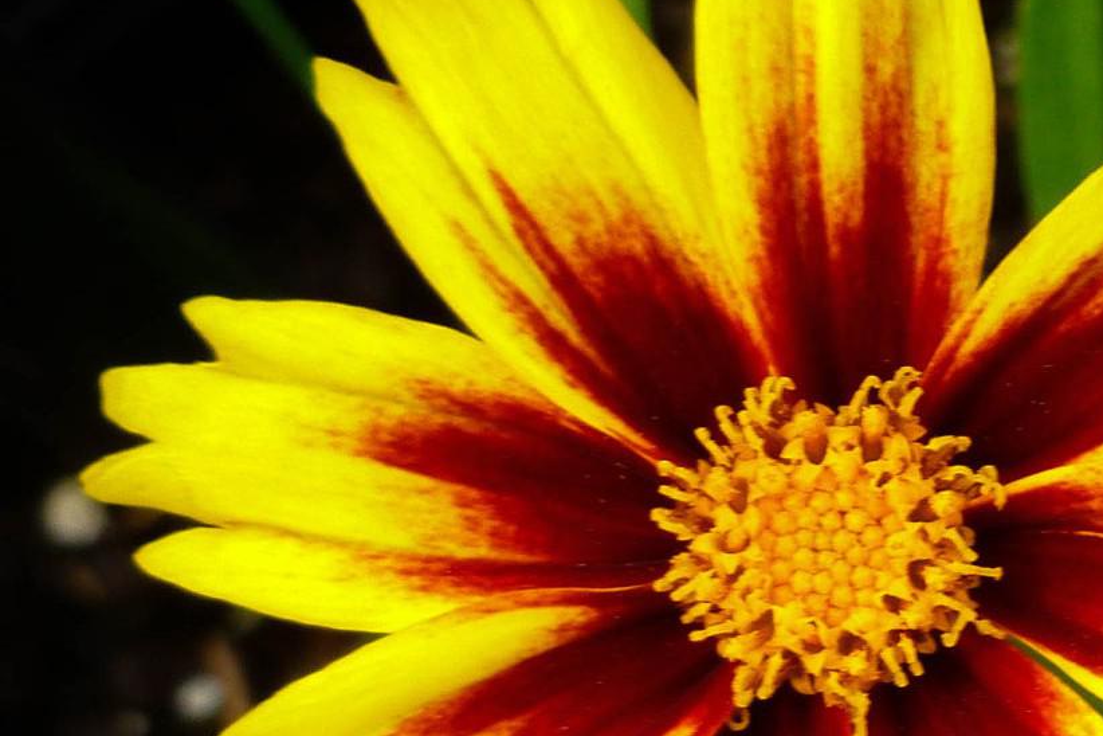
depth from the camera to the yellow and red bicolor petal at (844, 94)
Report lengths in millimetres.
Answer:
It's about 106 millimetres away.
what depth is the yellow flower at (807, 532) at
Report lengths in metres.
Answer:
I'd say 0.11 metres.
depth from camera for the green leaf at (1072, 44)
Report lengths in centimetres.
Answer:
Estimated at 14 centimetres.
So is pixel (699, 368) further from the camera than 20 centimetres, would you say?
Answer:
no
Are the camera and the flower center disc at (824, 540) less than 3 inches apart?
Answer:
no
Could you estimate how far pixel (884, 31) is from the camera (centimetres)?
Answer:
Roughly 11 centimetres from the viewpoint.
